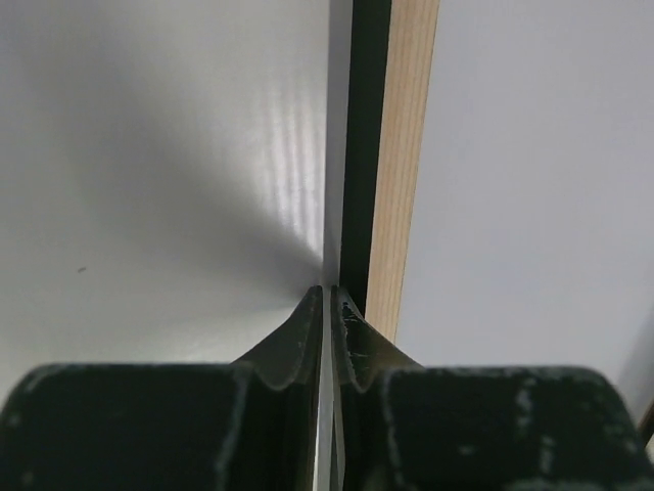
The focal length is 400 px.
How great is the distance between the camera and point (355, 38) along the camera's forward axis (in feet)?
0.34

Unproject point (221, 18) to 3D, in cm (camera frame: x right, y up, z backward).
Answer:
(-2.5, 5.2, -9.2)

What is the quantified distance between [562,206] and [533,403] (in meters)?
0.17

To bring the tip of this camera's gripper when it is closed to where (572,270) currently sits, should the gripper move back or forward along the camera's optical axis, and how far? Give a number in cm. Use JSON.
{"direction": "forward", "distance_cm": 4.8}

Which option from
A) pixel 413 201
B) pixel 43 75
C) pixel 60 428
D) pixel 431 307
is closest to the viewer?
pixel 60 428

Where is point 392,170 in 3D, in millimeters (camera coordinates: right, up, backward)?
(20, 23, -128)

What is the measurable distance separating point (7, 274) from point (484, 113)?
15.0 centimetres

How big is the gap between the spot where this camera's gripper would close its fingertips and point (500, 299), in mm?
90

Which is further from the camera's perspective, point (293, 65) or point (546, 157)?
point (546, 157)

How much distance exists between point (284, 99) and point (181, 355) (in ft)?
0.30

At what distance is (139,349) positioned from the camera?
12.8 cm

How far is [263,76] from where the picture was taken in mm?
101

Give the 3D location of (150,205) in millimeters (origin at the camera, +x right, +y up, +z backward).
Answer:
(-49, 10, -109)

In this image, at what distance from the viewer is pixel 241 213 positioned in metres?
0.12

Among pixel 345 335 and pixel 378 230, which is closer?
pixel 345 335

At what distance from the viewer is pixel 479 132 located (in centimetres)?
13.7

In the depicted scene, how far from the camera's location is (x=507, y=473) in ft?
0.09

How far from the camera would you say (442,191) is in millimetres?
143

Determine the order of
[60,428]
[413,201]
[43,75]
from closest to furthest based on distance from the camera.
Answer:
[60,428] < [43,75] < [413,201]

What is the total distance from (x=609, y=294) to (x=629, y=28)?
0.14m

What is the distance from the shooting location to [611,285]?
21.9cm

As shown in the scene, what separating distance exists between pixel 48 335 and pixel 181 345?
3.8 cm

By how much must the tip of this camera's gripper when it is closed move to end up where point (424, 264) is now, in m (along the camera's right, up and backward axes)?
(0.039, 0.009, -0.006)

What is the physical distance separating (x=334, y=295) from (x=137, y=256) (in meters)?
0.06

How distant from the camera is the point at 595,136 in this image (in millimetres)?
158

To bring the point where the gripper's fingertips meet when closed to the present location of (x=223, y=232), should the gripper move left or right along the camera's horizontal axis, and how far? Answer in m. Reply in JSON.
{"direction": "left", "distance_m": 0.031}
